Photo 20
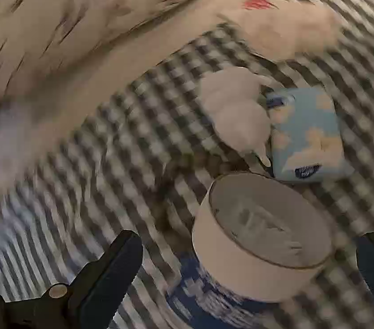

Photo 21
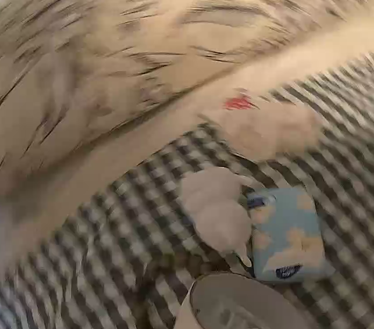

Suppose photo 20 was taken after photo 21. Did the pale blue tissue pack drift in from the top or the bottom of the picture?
the bottom
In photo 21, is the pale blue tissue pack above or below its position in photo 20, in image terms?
below
